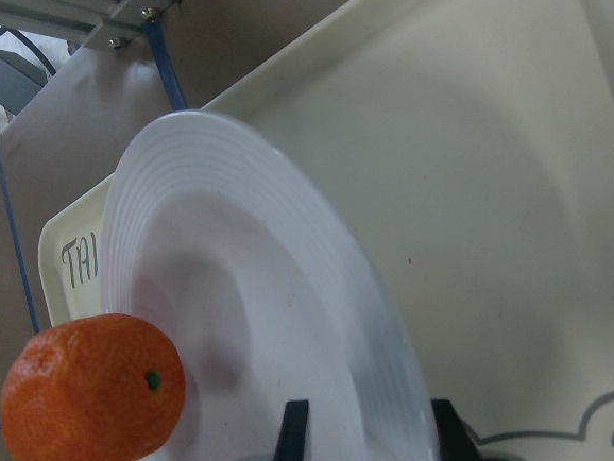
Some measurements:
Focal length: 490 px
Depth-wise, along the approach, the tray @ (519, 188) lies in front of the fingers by 1.4 centimeters.
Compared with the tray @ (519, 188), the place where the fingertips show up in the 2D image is lower.
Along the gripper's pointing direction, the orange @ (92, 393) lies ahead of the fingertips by 4.6 centimeters.
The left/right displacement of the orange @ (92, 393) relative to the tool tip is 11.2 centimeters left.
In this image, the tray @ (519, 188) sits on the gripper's right.
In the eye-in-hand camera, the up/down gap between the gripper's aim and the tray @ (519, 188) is 7.8 centimeters up.
